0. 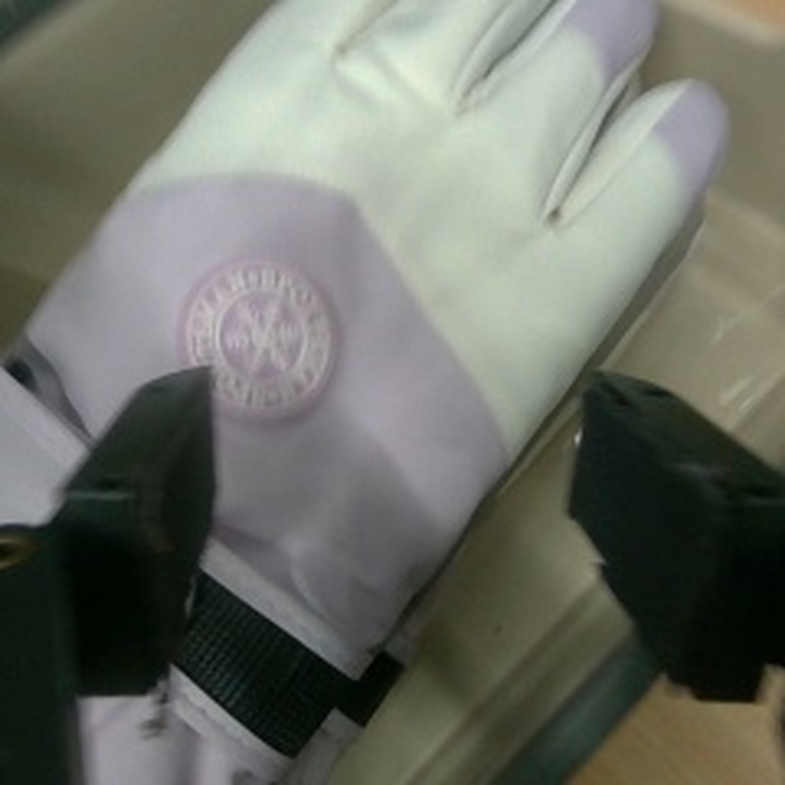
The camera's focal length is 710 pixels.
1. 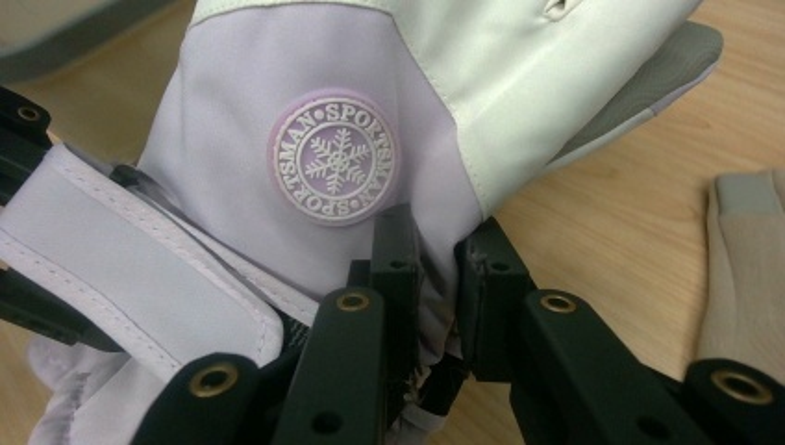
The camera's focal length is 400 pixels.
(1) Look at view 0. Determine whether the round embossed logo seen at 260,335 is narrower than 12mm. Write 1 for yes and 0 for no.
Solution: 0
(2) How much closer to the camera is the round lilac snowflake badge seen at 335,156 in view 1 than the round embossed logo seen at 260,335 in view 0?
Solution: 45mm
